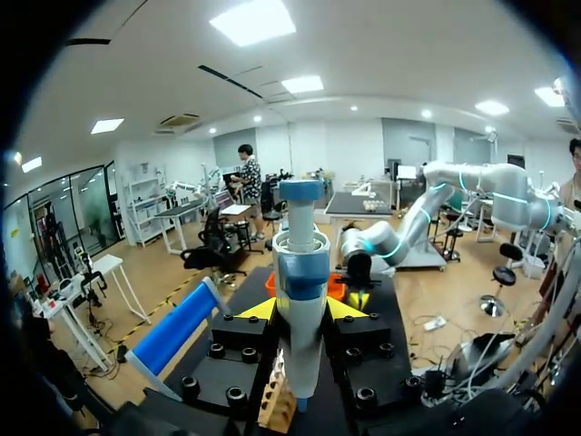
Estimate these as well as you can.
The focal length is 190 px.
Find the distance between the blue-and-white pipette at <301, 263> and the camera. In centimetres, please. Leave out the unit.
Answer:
7.7
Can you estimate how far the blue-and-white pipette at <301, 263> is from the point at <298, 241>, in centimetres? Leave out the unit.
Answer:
1.0
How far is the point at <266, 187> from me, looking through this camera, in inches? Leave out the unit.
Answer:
172.4
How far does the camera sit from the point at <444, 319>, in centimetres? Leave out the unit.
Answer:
123.7
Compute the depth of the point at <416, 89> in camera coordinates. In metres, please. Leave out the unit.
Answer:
2.252
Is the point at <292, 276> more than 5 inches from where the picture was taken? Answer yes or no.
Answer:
no
